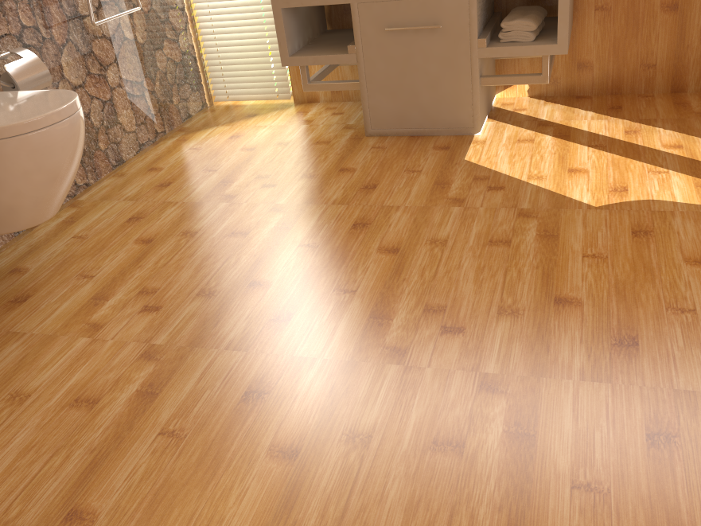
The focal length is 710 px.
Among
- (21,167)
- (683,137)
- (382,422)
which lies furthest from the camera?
(683,137)

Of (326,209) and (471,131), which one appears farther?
(471,131)

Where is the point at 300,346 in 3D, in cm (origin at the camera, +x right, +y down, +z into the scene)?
(-12, 20, 170)

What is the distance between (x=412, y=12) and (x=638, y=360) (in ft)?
5.53

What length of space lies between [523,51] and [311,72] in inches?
46.3

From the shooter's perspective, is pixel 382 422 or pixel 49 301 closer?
pixel 382 422

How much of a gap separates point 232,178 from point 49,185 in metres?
0.85

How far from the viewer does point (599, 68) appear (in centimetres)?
304

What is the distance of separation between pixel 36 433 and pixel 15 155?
2.47ft

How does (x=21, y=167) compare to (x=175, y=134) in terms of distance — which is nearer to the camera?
(x=21, y=167)

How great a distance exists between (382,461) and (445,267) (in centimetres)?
74

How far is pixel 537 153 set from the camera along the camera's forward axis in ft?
8.48

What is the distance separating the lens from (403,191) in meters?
2.43

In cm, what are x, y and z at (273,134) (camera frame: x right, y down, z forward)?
(-34, -57, 315)

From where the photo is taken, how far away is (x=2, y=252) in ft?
7.83

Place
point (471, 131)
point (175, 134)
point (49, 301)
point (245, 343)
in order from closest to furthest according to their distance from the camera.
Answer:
1. point (245, 343)
2. point (49, 301)
3. point (471, 131)
4. point (175, 134)

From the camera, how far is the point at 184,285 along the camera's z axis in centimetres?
204

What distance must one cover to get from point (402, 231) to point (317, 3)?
1124 mm

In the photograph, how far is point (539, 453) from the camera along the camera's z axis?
1.30 m

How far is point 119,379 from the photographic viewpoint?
5.48 feet

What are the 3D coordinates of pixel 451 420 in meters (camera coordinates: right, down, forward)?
(0.20, 0.32, 1.41)

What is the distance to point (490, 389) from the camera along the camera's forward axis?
1.48 m

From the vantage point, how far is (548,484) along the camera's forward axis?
4.05 feet
